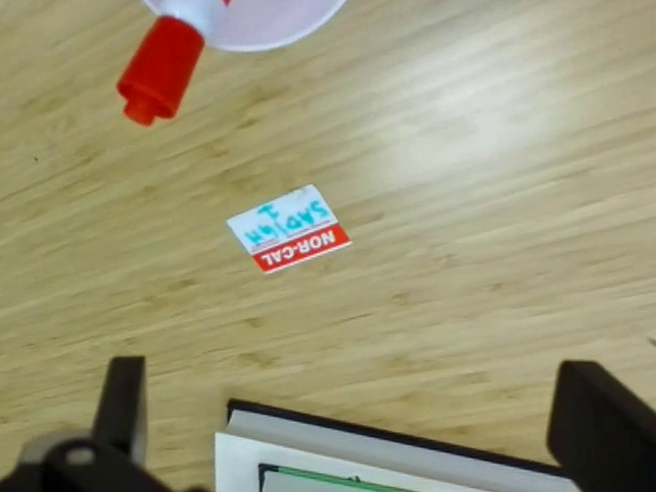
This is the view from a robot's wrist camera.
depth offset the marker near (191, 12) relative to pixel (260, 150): -5.4 inches
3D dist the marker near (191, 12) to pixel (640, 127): 7.4 inches
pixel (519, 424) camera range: 17.3 inches
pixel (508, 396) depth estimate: 16.8 inches
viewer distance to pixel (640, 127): 12.3 inches
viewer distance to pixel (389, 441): 18.1 inches
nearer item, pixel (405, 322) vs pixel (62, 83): Pixel (62, 83)
